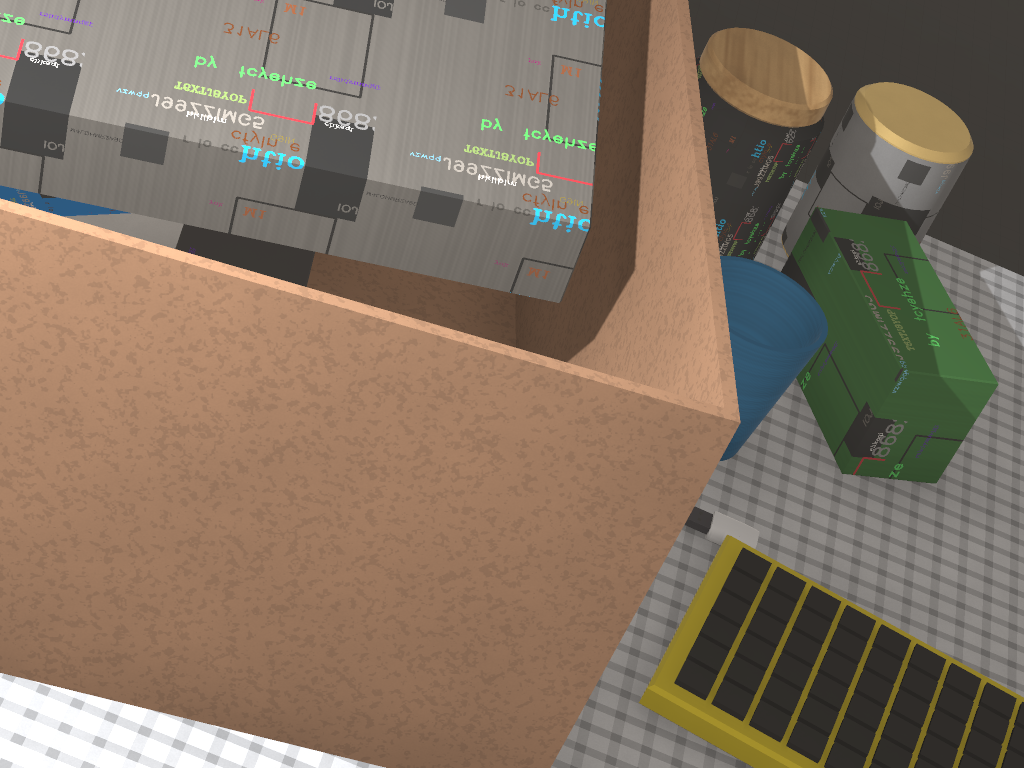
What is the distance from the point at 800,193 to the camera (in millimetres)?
1490

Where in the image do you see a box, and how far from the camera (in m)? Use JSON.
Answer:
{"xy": [886, 349], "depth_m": 1.251}

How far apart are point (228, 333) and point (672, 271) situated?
0.740 feet

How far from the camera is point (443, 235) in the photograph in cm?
103.5

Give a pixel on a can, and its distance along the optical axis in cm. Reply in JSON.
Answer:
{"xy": [887, 160], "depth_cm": 135.5}

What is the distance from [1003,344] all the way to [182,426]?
27.14 inches

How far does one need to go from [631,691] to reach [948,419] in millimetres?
276

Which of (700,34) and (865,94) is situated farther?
(700,34)

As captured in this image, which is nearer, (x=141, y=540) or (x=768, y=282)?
(x=141, y=540)

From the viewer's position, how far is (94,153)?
1011mm

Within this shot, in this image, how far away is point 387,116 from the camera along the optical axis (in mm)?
1035

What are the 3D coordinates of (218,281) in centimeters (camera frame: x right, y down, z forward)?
(-10.3, -3.6, 84.8)

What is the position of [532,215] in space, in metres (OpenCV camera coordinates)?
(0.009, -0.071, 1.021)

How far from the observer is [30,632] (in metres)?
0.953

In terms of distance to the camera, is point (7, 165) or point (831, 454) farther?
point (831, 454)

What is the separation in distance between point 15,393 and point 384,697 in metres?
0.204

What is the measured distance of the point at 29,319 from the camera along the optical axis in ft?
2.815

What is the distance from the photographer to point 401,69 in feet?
3.457

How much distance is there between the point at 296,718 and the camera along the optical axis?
0.984 metres
